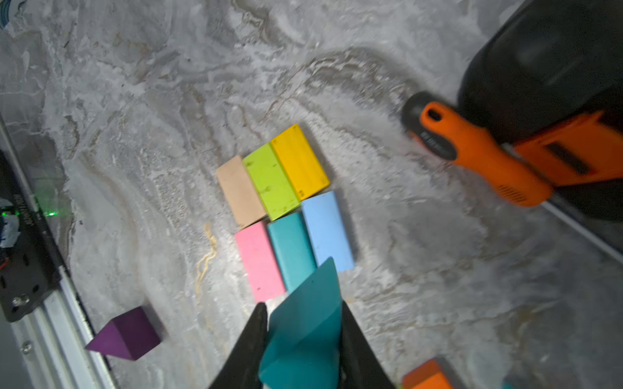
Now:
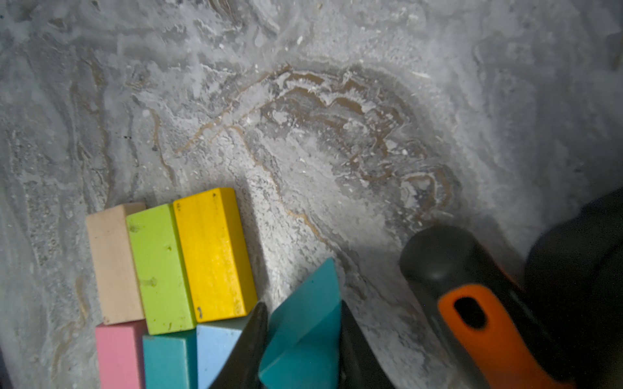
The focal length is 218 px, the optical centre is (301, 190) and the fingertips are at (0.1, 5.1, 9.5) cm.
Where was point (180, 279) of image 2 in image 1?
[285, 180]
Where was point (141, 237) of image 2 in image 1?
[255, 167]
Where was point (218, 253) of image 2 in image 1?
[304, 156]
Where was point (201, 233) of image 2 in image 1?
[292, 149]
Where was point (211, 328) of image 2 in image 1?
[310, 198]
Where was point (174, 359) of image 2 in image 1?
[292, 227]
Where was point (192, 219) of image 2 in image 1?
[284, 144]
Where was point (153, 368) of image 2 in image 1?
[280, 239]
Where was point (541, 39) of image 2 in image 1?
[431, 12]
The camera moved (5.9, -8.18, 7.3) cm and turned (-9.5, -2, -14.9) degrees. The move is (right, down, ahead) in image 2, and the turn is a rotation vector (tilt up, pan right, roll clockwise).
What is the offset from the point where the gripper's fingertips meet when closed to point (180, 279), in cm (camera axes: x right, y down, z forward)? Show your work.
In image 1: (285, 180)
Lens distortion: small
With the camera's turn undone = (285, 180) rotated by (9.5, 2, 14.9) degrees = (300, 141)
Disparity in y = 141 − 279 = -138 px
Pixels from centre = 141 − 190 = -49 px
Depth = (focal length × move down − pixels from centre × move ahead) / disparity = (218 × (-8.18) − (-49) × 7.3) / (-138) = (-1783.24 − (-357.7)) / (-138) = -1425.54 / (-138) = 10.3 cm
Right of the camera ≈ -5.7 cm
Down from the camera ≈ 3.9 cm
Offset = (right, down, depth) − fingertips = (-5.7, 3.9, 10.3) − (0.1, 5.1, 9.5) = (-5.8, -1.2, 0.8) cm
Would closing now pinch that exact spot? no
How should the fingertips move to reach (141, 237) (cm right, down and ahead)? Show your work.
In image 1: (255, 167)
Lens distortion: small
With the camera's turn undone = (255, 167) rotated by (9.5, 2, 14.9) degrees = (274, 120)
Disparity in x = 274 − 141 = 133 px
Pixels from centre = 274 − 301 = -27 px
Depth = (focal length × move right − pixels from centre × move ahead) / disparity = (218 × 5.9 − (-27) × 7.3) / 133 = (1286.2 − (-197.1)) / 133 = 1483.3 / 133 = 11.2 cm
Right of the camera = (x − centre x) × depth / focal length = (141 − 301) × 11.2 / 218 = -8.2 cm
Down from the camera = (y − centre y) × depth / focal length = (237 − 190) × 11.2 / 218 = 2.4 cm
Offset = (right, down, depth) − fingertips = (-8.2, 2.4, 11.2) − (0.1, 5.1, 9.5) = (-8.3, -2.7, 1.7) cm
Would closing now pinch that exact spot? no
